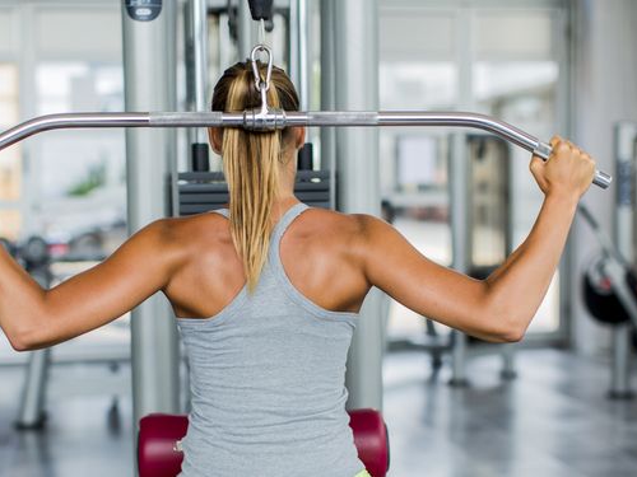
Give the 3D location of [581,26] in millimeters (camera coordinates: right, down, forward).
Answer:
(1722, -1393, 6012)

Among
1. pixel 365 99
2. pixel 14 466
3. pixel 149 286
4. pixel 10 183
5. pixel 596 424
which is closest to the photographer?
pixel 149 286

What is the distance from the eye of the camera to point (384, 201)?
502 cm

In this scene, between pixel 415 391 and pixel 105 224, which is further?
pixel 105 224

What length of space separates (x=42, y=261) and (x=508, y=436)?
2.41m

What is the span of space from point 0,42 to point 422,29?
2.70 m

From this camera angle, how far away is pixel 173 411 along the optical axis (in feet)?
6.87

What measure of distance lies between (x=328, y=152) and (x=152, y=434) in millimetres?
885

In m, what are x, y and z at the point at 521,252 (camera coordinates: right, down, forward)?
(0.26, 0.02, 1.15)

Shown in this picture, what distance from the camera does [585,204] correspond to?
217 inches

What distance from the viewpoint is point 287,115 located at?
115cm

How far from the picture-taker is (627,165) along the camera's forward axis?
472 cm

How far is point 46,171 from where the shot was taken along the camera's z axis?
19.0 feet

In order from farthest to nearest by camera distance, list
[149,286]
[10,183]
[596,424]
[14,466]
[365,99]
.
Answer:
[10,183] → [596,424] → [14,466] → [365,99] → [149,286]

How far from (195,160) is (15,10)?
418 centimetres

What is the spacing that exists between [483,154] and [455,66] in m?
0.82

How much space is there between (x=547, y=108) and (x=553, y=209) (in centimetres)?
523

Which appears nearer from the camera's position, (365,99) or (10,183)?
(365,99)

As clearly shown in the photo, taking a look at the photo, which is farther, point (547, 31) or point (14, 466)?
point (547, 31)

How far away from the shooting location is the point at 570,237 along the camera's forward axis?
6.04 metres

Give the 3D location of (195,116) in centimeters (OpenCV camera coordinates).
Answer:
(-16, -16, 116)

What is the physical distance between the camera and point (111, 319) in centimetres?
114

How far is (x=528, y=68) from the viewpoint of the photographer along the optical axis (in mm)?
6155
